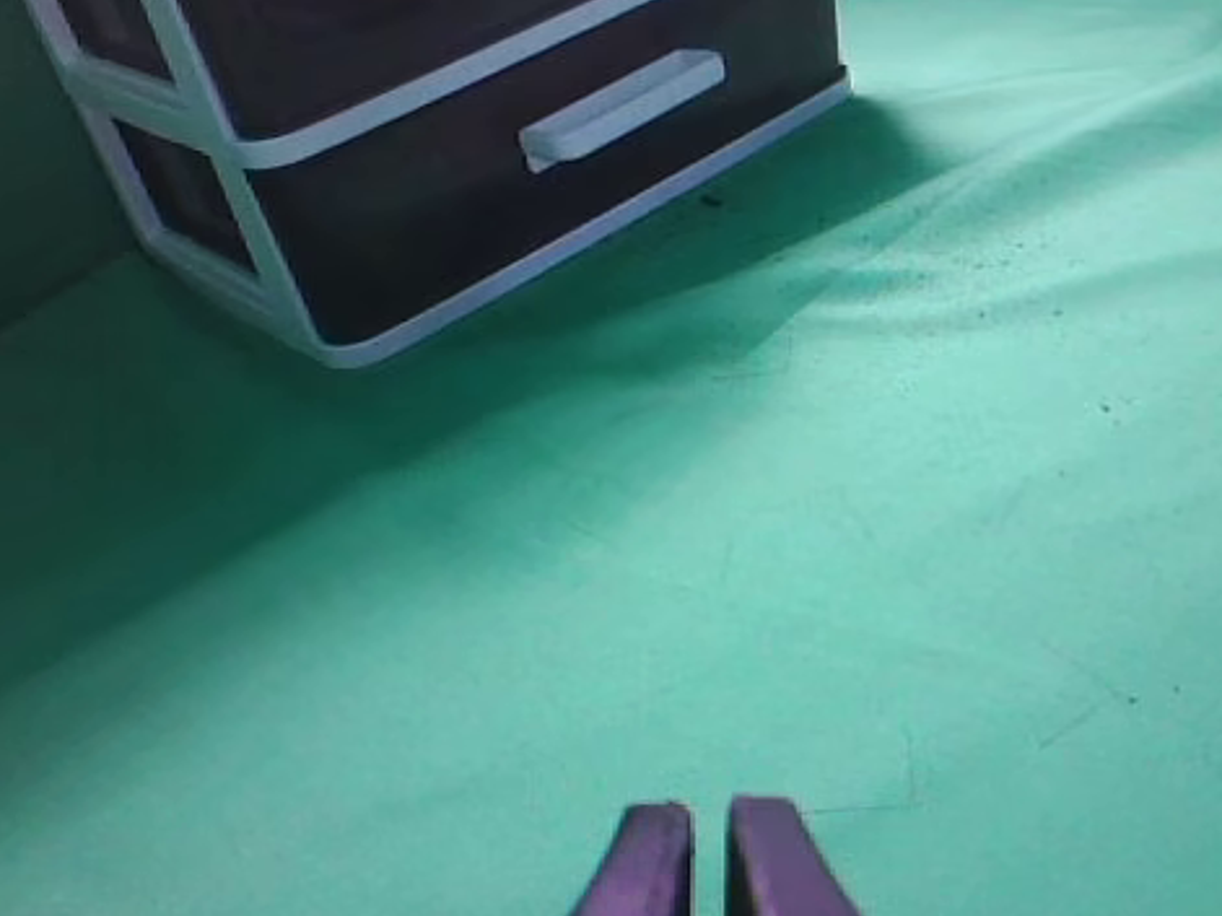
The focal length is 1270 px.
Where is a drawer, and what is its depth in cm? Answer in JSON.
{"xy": [393, 221], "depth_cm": 53.9}
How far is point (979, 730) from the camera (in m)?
0.34
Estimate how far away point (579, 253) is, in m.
0.61
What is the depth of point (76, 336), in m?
0.64
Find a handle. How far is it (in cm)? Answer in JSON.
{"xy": [613, 112], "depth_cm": 56.5}
